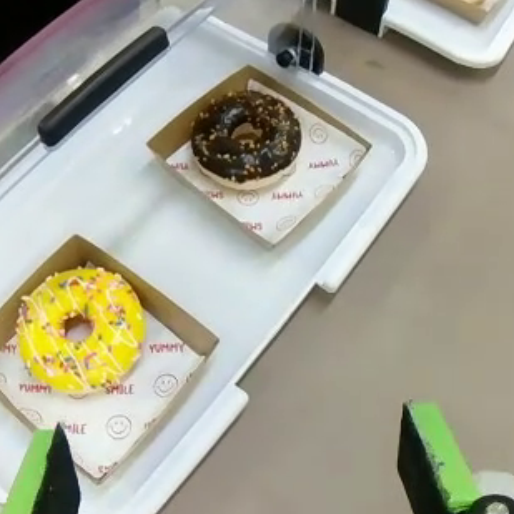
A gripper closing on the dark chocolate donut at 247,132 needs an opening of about 0.09 metres.
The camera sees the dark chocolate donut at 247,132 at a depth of 0.50 metres.
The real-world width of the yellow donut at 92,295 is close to 0.09 metres.
